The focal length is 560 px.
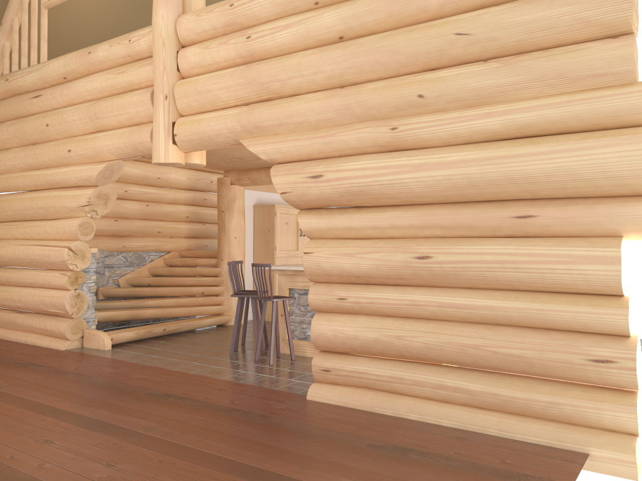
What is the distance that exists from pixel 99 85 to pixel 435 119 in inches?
206

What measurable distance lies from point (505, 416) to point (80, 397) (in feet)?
13.5

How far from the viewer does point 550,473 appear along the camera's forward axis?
3809 millimetres

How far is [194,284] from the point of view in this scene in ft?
35.7

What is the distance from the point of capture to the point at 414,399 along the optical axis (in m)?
5.08

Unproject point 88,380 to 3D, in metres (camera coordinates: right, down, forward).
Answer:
(-2.67, 1.61, 6.38)

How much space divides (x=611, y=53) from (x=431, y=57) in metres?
1.50

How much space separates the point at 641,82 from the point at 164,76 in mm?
5255

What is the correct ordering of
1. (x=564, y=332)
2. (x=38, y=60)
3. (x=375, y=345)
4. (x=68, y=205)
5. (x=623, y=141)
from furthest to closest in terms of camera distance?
1. (x=38, y=60)
2. (x=68, y=205)
3. (x=375, y=345)
4. (x=564, y=332)
5. (x=623, y=141)

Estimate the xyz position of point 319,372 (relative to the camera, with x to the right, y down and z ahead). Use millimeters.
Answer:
(-16, 1349, 5657)

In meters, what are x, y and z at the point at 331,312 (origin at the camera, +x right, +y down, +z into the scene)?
(0.11, 0.73, 5.69)

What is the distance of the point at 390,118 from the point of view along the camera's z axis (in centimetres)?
534

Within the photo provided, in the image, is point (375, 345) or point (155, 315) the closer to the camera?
point (375, 345)

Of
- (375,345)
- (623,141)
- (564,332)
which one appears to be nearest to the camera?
(623,141)

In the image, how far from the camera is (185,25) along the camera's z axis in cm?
689

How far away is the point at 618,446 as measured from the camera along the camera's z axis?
4.08m

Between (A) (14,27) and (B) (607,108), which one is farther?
(A) (14,27)

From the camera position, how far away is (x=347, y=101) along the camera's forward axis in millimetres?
5497

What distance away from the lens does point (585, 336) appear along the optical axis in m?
4.33

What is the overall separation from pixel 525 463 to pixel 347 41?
414 cm

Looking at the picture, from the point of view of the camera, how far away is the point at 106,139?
7712mm

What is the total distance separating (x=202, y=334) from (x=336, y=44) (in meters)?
5.91

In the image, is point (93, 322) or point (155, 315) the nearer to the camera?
point (93, 322)
